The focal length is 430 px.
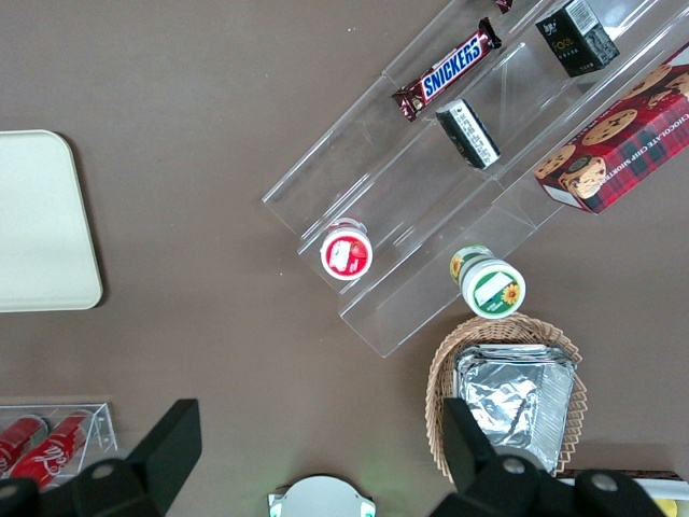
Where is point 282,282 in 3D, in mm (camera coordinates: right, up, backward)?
(-100, -40, -622)

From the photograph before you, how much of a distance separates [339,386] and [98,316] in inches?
14.83

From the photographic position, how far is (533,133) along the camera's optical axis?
0.557 m

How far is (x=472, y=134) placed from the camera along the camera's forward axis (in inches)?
16.31

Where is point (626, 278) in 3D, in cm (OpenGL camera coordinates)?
(39.6, -3.3, -62.0)

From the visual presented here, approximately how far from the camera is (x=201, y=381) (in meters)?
0.668

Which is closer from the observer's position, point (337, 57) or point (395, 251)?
point (337, 57)

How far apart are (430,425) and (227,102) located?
1.731 feet

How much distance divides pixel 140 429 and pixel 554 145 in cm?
74.7

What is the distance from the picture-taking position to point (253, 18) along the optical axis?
52.8 centimetres

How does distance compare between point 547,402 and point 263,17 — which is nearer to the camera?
point 263,17

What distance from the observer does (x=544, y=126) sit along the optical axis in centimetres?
55.3

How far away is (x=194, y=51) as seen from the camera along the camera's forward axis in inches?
21.15

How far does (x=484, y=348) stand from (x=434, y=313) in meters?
0.135

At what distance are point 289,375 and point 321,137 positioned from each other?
14.27 inches

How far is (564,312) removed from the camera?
63.5 centimetres

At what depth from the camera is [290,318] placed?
0.638 metres

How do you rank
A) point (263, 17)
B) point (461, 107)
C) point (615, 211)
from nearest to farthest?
1. point (461, 107)
2. point (263, 17)
3. point (615, 211)

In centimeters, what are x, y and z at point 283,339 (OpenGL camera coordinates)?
(-10.2, -12.8, -64.8)

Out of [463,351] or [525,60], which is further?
[463,351]

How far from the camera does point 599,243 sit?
605mm

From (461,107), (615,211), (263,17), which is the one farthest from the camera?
(615,211)

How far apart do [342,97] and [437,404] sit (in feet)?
1.487
